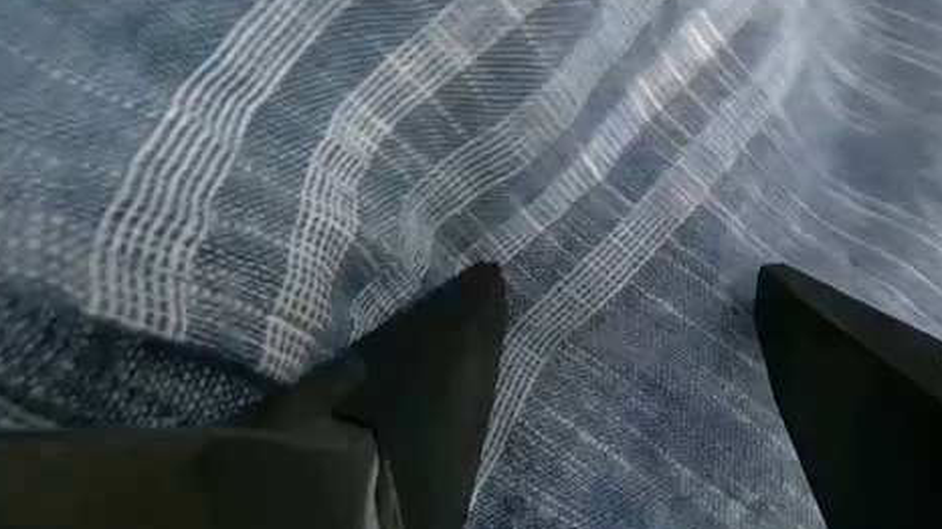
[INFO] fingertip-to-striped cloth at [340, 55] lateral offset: left by 4.2 cm
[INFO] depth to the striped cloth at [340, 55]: 9.3 cm
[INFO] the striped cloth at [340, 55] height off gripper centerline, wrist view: up by 4.1 cm
